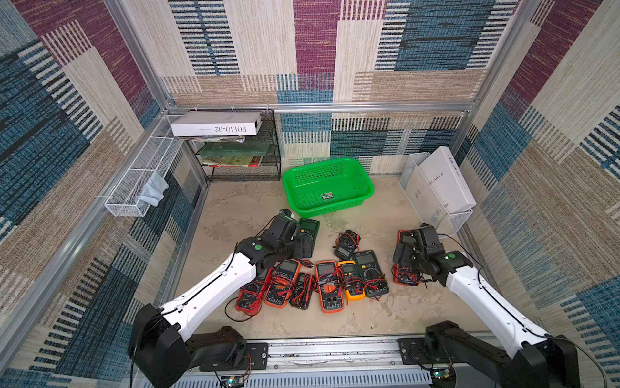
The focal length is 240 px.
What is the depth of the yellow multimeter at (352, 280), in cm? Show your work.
Opposite edges: (347, 260), (356, 300)
Actual size: about 14.4 cm
Size in pixels = sqrt((356 - 347)^2 + (300 - 260)^2) = 41 px
Depth = focal length * actual size / size in pixels = 240 * 14.4 / 41 = 84.3 cm
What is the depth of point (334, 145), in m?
1.136
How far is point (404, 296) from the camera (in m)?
0.866
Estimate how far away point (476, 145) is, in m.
0.991
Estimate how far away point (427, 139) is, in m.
1.117
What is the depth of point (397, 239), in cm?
85.8
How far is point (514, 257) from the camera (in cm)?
81.9
